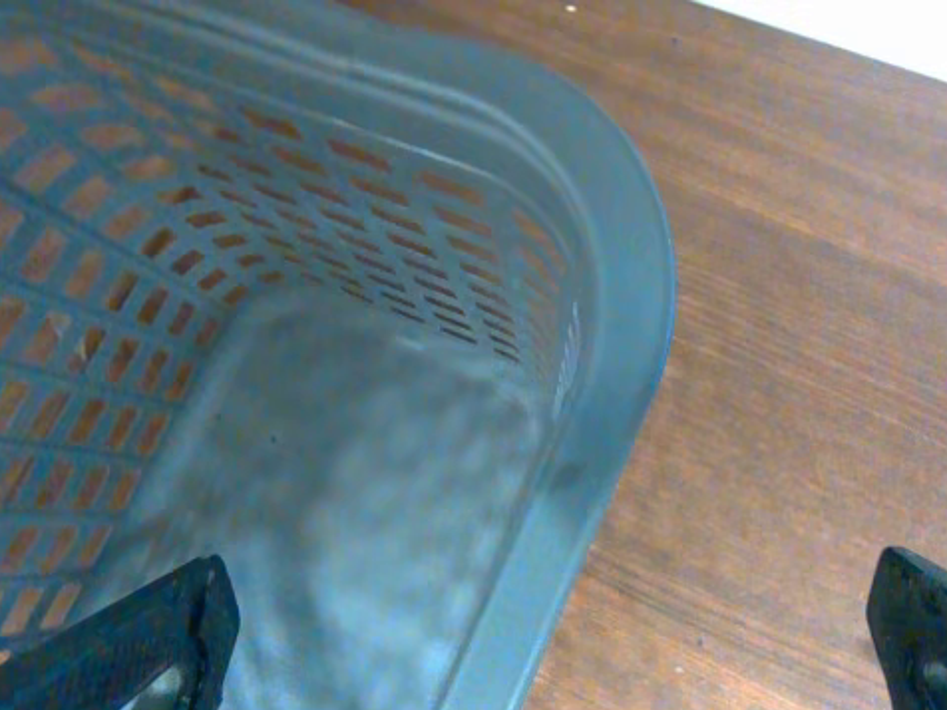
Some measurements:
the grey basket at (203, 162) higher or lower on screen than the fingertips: higher
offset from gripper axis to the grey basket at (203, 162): left: 16.1 cm, up: 2.4 cm
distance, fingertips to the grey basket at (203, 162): 28.4 cm
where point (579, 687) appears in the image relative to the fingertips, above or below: below
